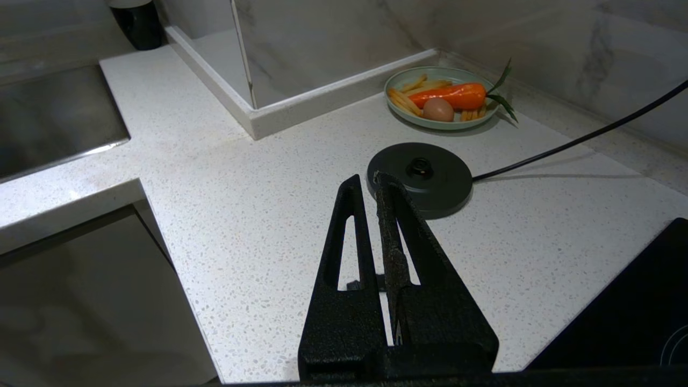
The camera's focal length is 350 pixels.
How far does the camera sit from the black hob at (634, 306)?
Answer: 34.2 cm.
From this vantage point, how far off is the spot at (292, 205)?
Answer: 45.2 cm.
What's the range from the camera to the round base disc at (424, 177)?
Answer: 45.6 cm.
